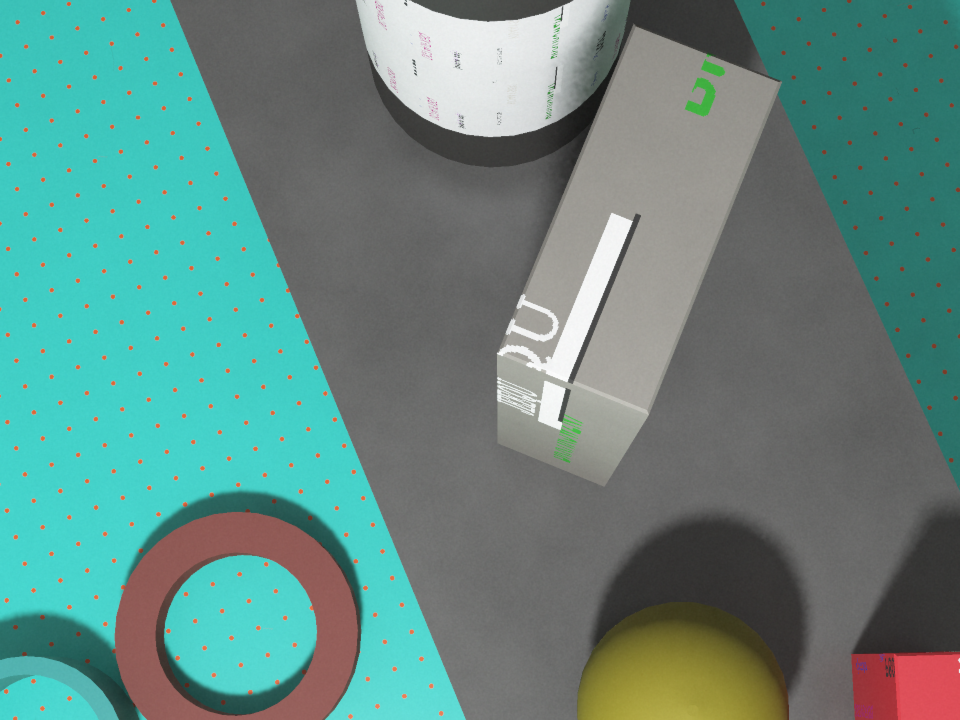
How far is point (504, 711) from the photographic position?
0.640 m

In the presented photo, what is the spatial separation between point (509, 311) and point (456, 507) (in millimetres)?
70

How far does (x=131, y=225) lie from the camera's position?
95.6 cm

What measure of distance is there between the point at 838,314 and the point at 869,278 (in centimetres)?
29.8

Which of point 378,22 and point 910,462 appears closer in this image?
point 378,22

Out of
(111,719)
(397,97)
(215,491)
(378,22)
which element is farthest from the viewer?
(215,491)

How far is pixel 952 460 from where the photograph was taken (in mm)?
934

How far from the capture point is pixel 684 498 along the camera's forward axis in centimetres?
65.1

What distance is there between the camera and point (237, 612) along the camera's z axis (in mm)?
927

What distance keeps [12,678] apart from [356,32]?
386 millimetres

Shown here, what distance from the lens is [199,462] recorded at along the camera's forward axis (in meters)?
0.938

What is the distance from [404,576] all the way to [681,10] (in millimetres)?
356

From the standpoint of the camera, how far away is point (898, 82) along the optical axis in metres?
0.964

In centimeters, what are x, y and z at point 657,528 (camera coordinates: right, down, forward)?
(6.0, 5.7, 64.9)

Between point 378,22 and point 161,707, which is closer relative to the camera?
point 378,22

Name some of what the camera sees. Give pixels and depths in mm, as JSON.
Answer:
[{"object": "box", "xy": [627, 253], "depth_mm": 463}]

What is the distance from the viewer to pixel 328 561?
35.67 inches

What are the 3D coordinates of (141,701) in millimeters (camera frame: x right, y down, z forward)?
(-158, 160, 897)
